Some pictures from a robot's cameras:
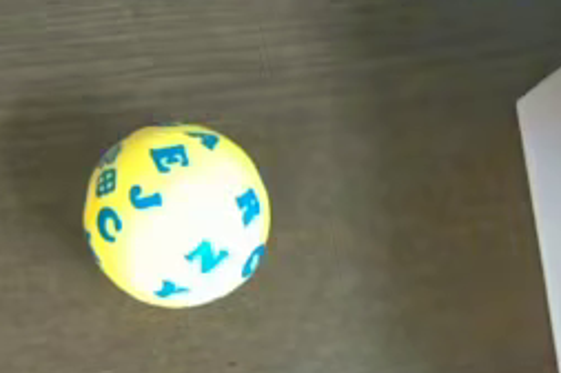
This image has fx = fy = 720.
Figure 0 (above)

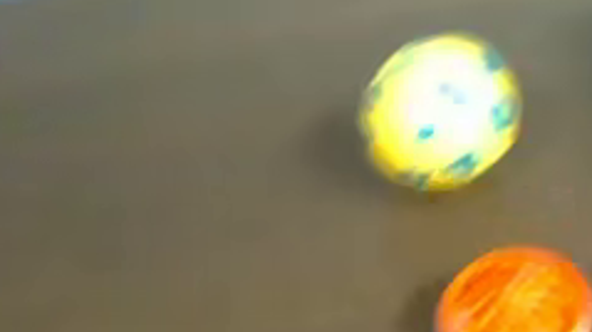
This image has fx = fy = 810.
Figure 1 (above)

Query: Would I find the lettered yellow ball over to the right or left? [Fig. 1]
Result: right
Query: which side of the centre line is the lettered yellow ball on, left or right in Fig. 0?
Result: left
